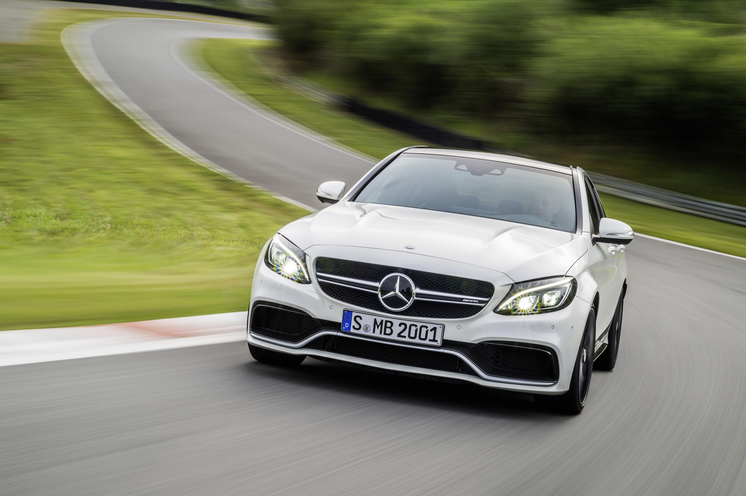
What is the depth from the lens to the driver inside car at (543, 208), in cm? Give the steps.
Edges: (548, 188), (548, 225)
True span across the line of sight ≈ 24.9 cm
Apparent span = 225 - 188 = 37 px
Focal length ≈ 830 px
Distance = focal length × true span / apparent span = 830 × 24.9 / 37 = 558.6 cm
